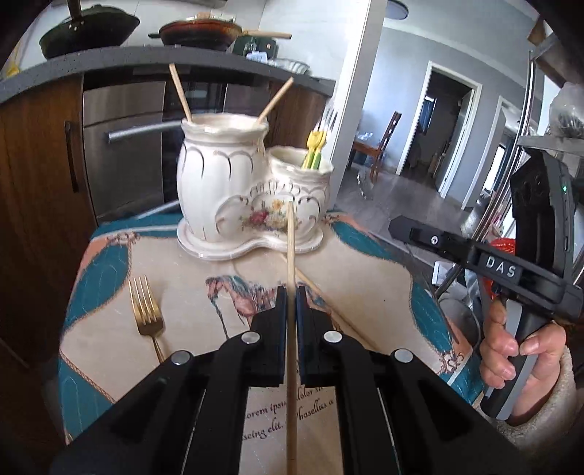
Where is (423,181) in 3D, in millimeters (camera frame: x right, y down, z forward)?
(2479, -1067, 3521)

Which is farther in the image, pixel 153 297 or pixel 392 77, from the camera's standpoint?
pixel 392 77

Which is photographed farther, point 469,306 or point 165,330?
point 469,306

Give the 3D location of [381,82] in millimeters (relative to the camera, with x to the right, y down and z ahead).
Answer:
(1442, -2457, 2675)

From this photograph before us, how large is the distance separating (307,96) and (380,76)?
2952mm

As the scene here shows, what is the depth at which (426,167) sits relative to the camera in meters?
4.127

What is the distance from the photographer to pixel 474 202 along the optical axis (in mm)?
2979

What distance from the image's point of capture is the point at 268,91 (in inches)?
25.60

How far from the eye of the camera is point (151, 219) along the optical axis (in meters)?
0.282

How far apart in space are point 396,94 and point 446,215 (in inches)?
78.71

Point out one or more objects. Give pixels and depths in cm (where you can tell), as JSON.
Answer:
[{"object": "tabletop", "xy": [365, 263], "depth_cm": 30.5}, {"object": "wooden chopstick", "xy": [290, 252]}]

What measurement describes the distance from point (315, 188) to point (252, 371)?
0.195 m

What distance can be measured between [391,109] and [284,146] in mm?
2999

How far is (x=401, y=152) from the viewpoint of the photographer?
121.85 inches

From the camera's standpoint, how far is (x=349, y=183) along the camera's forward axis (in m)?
2.235

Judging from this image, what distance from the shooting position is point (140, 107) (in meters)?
0.352

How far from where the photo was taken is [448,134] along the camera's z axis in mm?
3312

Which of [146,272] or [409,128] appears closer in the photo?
[146,272]
